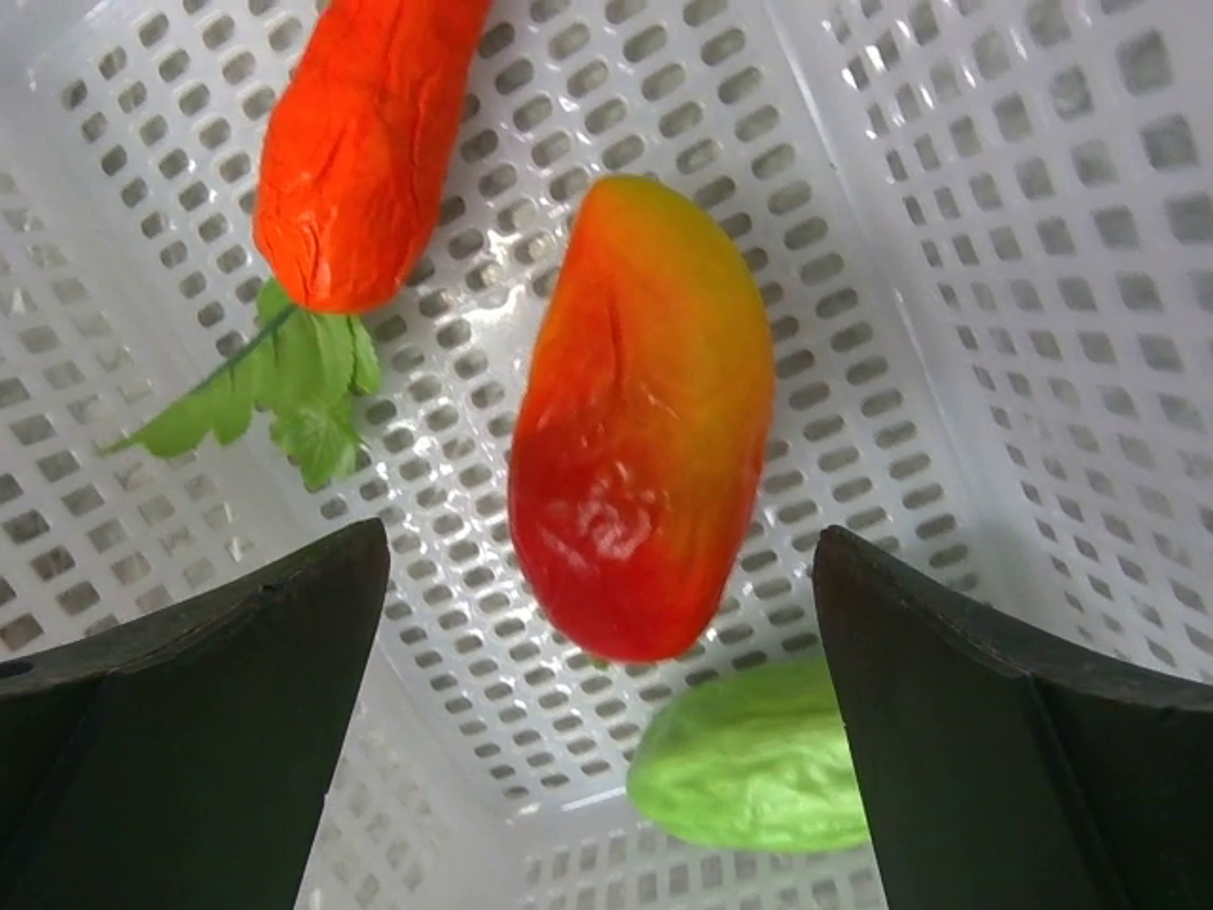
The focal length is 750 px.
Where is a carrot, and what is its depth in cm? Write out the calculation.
Pixel: (364, 122)
Edges: (270, 123), (445, 166)
Size in the image = sqrt((445 - 270)**2 + (166 - 123)**2) = 180 px
Real size ~ 3.8 cm
Distance from the camera = focal length * real size / size in the image = 750 * 3.8 / 180 = 15.8 cm
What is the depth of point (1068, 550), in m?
0.172
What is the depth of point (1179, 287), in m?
0.104
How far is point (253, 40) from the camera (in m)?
0.190
